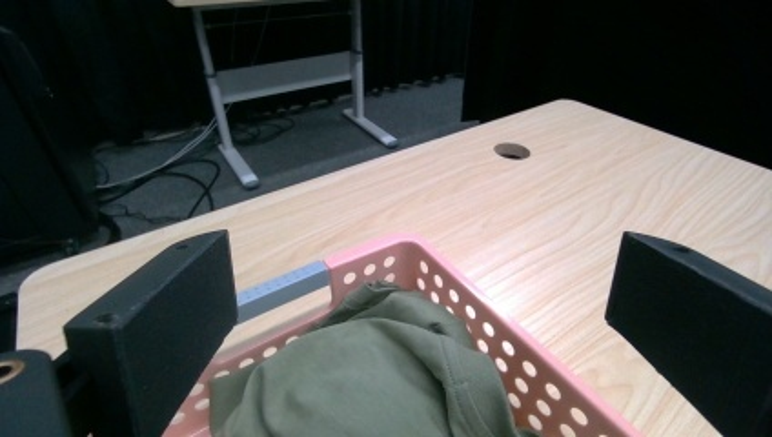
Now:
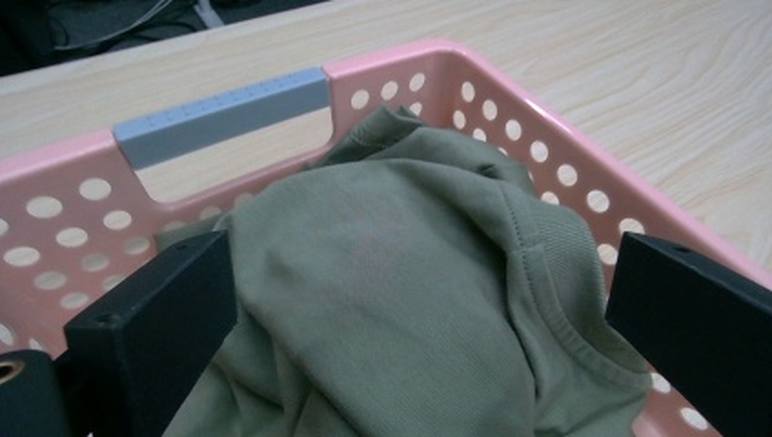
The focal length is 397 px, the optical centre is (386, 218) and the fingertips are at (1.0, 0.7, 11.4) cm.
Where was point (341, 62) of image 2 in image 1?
[336, 256]
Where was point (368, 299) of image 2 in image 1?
[352, 426]
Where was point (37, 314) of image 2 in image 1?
out of view
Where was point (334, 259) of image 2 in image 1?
[331, 397]
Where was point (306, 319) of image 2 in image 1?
out of view
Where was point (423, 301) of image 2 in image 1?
[388, 426]
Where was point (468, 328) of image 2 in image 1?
out of view
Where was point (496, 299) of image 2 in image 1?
[441, 422]
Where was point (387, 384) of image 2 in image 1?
out of view
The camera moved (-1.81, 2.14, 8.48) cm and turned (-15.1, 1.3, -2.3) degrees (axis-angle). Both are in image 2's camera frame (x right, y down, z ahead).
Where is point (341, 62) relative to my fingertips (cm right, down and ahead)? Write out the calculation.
Match in image 1: (336, 256)
Lens distortion: small
Without the rotation = (336, 256) rotated by (15.1, -1.3, 2.3) degrees = (327, 148)
Disparity in y = 148 - 62 = 86 px
Pixels from centre = 148 - 218 = -70 px
Depth = (focal length × move down - pixels from centre × move ahead) / disparity = (397 × 2.14 - (-70) × 8.48) / 86 = (849.58 - (-593.6)) / 86 = 1443.18 / 86 = 16.8 cm
Right of the camera = (x - centre x) × depth / focal length = (341 - 386) × 16.8 / 397 = -1.9 cm
Down from the camera = (y - centre y) × depth / focal length = (62 - 218) × 16.8 / 397 = -6.6 cm
From the fingertips = (right, down, depth) - fingertips = (-1.9, -6.6, 16.8) - (1.0, 0.7, 11.4) = (-2.9, -7.3, 5.4) cm
Is that point where the fingertips would close? no
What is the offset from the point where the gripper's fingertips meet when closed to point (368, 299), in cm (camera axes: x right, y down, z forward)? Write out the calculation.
Match in image 1: (352, 426)
Lens distortion: small
Without the rotation = (352, 426) rotated by (15.1, -1.3, 2.3) degrees = (341, 305)
Disparity in x = 341 - 368 = -27 px
Pixels from centre = 341 - 386 = -45 px
Depth = (focal length × move right - pixels from centre × move ahead) / disparity = (397 × (-1.81) - (-45) × 8.48) / (-27) = (-718.57 - (-381.6)) / (-27) = -336.97 / (-27) = 12.5 cm
Right of the camera = (x - centre x) × depth / focal length = (368 - 386) × 12.5 / 397 = -0.6 cm
Down from the camera = (y - centre y) × depth / focal length = (299 - 218) × 12.5 / 397 = 2.6 cm
From the fingertips = (right, down, depth) - fingertips = (-0.6, 2.6, 12.5) - (1.0, 0.7, 11.4) = (-1.6, 1.9, 1.1) cm
Is that point where the fingertips would close? no
